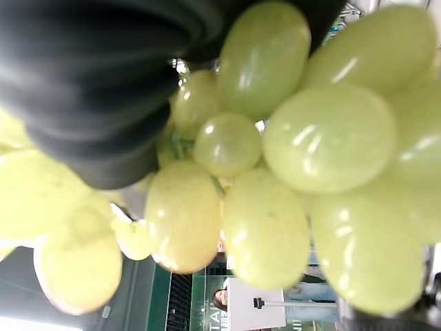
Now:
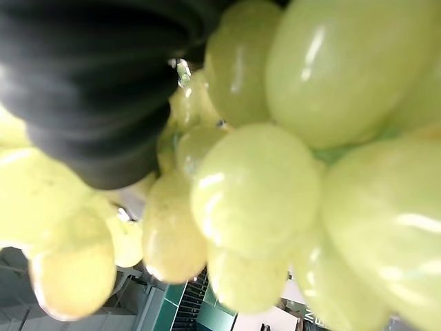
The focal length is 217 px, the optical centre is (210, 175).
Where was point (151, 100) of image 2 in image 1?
on the gripper
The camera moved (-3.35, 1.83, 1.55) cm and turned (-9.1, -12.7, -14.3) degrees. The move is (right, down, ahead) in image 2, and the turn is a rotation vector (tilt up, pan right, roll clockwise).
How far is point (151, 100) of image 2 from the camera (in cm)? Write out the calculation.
Match in image 1: it moves with the camera, so can't triangulate
Estimated depth ≈ 5.8 cm
